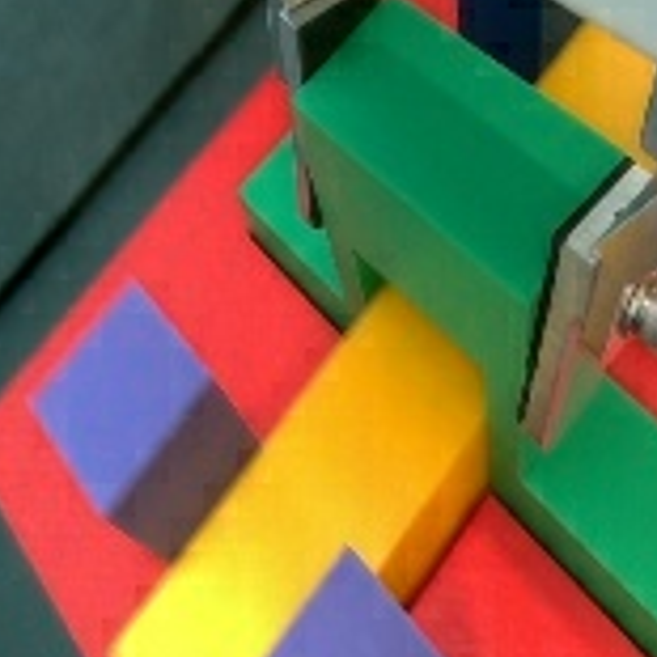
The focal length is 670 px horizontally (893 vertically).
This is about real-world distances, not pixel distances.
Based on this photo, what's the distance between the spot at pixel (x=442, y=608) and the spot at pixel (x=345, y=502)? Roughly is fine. 4 cm
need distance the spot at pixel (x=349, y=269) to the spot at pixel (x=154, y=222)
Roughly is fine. 9 cm
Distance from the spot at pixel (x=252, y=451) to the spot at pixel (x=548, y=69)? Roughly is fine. 11 cm
